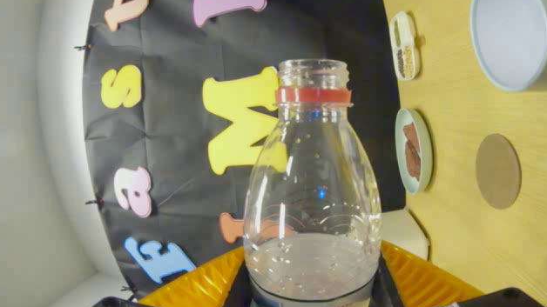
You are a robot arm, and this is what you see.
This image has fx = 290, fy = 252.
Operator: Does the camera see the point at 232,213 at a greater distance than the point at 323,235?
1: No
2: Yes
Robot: 2
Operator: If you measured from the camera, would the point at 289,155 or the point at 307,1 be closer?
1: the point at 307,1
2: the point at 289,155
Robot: 2
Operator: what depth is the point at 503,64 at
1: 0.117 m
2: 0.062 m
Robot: 1
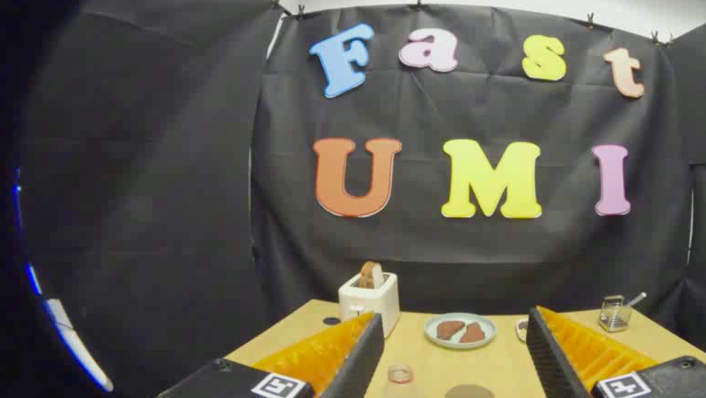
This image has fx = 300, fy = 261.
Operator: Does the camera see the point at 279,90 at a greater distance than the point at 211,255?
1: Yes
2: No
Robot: 1
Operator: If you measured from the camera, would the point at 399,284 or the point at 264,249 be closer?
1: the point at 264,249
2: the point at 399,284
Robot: 2
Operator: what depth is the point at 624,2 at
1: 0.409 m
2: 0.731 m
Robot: 2
